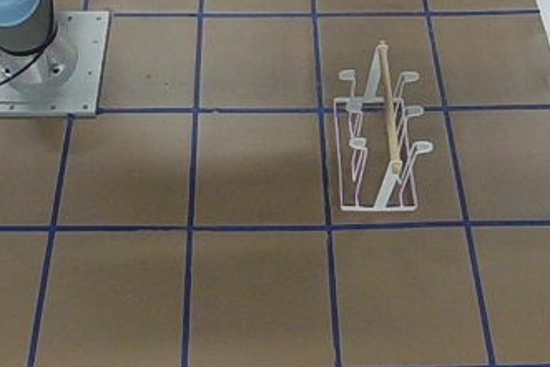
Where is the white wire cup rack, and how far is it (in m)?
(386, 145), 0.937 m
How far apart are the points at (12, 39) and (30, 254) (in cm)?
37.8
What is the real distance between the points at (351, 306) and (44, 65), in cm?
71.3
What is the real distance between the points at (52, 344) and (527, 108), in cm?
95.1
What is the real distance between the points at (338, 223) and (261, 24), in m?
0.469
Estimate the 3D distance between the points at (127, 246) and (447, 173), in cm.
58.5
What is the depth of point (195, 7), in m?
1.312
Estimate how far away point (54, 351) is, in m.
0.965
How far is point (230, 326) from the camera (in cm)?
98.3
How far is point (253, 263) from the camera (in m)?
1.034
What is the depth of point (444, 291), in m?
1.007
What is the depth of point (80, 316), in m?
0.989
